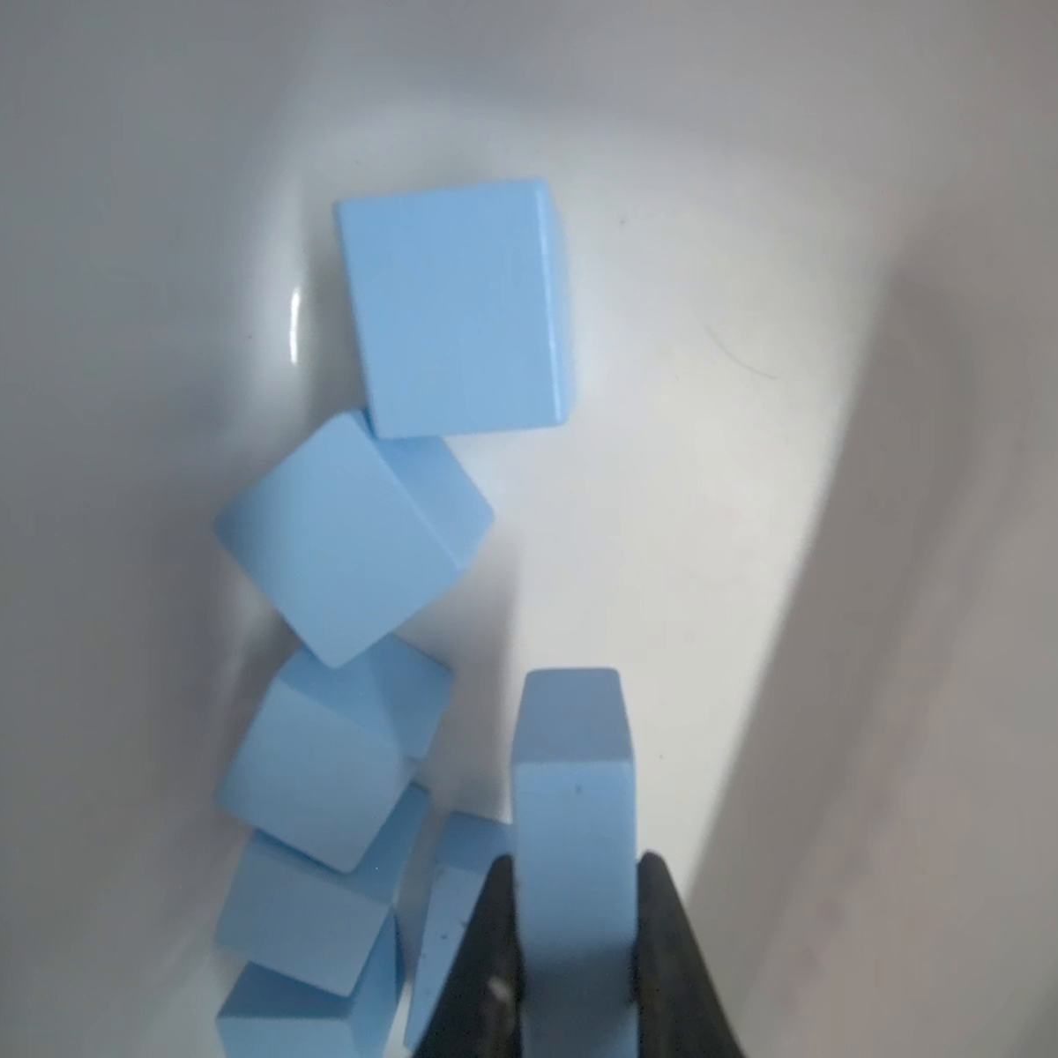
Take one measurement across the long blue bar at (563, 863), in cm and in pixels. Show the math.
Physical size ≈ 1.4 cm
Edge pixels: (513, 865), (637, 862)
Size in pixels = √((637 - 513)² + (865 - 862)²) = 124 px
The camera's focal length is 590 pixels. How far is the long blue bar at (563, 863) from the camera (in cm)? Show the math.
Distance = focal length · physical size / size in pixels = 590 · 1.4 / 124 = 6.7 cm
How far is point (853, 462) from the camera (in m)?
0.115
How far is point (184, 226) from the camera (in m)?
0.092
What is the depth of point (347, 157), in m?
0.104
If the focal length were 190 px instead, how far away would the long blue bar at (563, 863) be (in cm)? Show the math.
Distance = focal length · physical size / size in pixels = 190 · 1.4 / 124 = 2.1 cm
